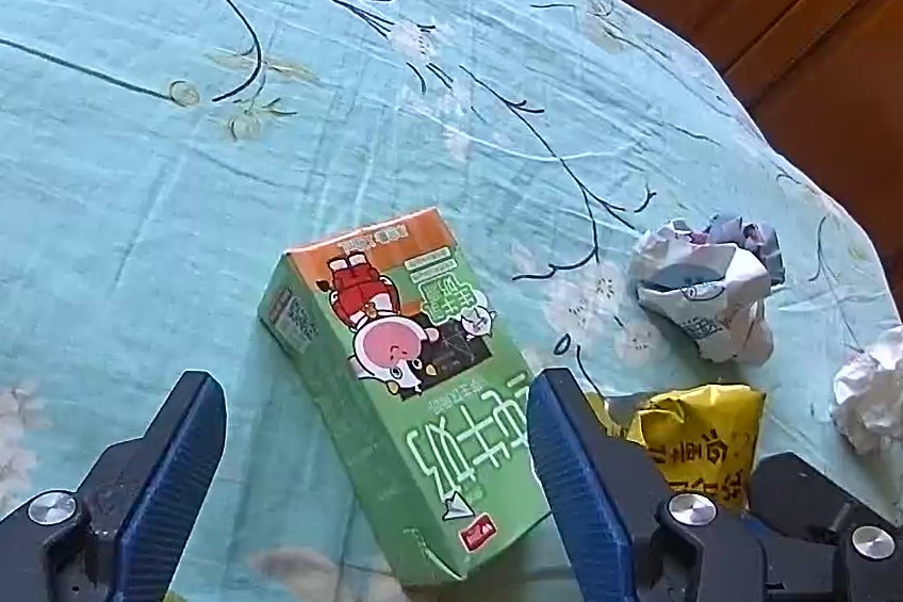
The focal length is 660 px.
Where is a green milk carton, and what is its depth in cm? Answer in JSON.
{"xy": [415, 378], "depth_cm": 14.5}
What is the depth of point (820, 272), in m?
0.32
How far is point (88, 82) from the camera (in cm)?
18.8
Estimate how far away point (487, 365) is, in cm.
15.5
